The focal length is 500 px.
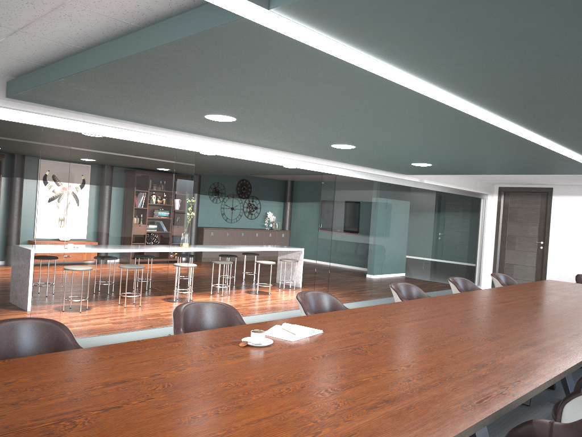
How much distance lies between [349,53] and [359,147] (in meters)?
3.04

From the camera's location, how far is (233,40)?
2.14 metres

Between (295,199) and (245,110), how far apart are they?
10.7 metres

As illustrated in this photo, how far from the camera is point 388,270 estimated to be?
26.0 feet

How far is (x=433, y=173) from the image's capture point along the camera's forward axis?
7316 mm

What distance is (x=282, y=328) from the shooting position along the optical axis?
2.54m

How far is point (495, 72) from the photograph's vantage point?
234 cm

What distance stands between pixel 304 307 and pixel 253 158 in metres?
2.70

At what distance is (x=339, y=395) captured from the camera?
173cm

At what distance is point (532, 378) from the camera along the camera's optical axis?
208 cm

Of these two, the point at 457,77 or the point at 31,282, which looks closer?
the point at 457,77

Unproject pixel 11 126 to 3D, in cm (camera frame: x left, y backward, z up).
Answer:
(218, -394, 72)

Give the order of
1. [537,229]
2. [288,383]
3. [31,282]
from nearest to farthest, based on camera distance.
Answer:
[288,383] → [31,282] → [537,229]

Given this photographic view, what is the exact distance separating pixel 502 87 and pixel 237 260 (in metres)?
10.7

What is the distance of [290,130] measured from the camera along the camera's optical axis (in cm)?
440

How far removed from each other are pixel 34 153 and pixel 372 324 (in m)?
3.01

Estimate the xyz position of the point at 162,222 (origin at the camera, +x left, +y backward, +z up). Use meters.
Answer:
(1.27, -4.95, -0.04)

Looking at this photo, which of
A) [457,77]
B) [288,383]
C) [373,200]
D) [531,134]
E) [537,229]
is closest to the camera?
[288,383]

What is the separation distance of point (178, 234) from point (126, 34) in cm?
282

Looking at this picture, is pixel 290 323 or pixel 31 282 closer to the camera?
pixel 290 323

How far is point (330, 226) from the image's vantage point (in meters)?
6.84

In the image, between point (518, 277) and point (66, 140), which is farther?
point (518, 277)

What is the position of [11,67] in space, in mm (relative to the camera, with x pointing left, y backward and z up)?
(1950, -3512, 1051)
